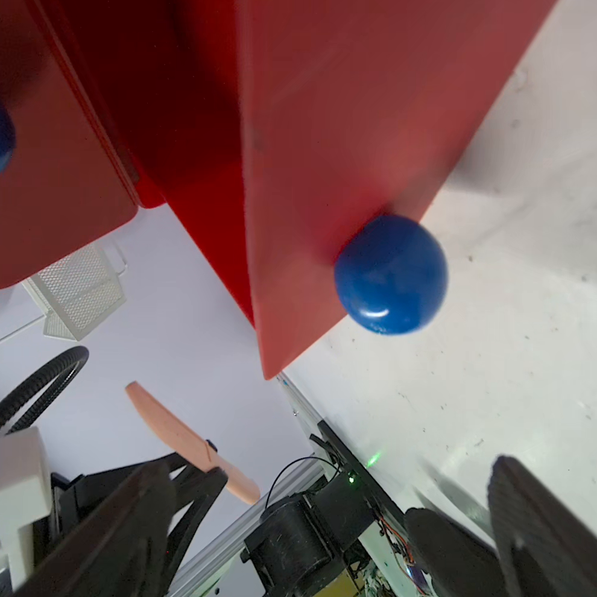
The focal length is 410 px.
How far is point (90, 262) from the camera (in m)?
0.47
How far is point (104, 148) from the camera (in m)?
0.17
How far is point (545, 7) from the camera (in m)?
0.08
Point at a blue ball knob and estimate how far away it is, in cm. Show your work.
Pixel: (392, 263)
Edge pixels: (352, 317), (433, 237)
Apparent size = sqrt((433 - 352)^2 + (317 - 237)^2) = 114 px
Real size: about 2.8 cm
Depth = focal length * real size / apparent size = 410 * 2.8 / 114 = 10.1 cm
